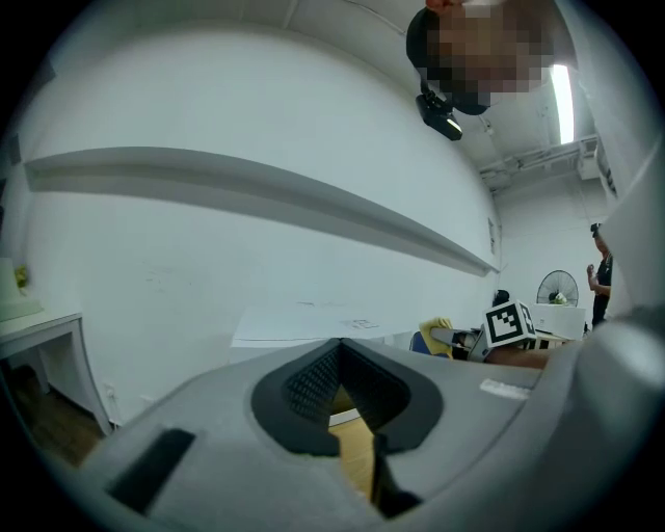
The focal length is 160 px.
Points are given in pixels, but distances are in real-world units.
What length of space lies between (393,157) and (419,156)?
326mm

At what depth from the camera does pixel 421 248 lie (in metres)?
1.096

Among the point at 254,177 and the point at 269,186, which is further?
the point at 269,186

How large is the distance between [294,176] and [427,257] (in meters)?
1.096

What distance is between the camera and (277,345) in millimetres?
248

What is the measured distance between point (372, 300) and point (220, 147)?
0.991 meters

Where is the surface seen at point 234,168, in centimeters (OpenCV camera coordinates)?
(-39.9, -37.3, 49.5)

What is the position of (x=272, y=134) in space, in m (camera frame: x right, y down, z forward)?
(-0.247, -0.505, 0.483)

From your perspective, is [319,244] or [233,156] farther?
[319,244]

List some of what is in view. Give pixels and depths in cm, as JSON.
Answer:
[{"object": "cloth", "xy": [428, 328], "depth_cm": 31.2}, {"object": "microwave", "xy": [311, 324], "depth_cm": 38.8}]

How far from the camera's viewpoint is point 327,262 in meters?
0.751

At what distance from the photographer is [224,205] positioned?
1.807ft

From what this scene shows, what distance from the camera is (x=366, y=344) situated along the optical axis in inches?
3.86

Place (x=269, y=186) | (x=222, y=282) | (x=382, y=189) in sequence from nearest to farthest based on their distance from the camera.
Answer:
(x=222, y=282)
(x=269, y=186)
(x=382, y=189)

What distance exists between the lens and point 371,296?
861 millimetres

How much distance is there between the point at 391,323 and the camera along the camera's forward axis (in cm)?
92.6

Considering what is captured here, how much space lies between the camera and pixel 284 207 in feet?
2.184

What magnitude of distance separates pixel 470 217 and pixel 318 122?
162.4 centimetres
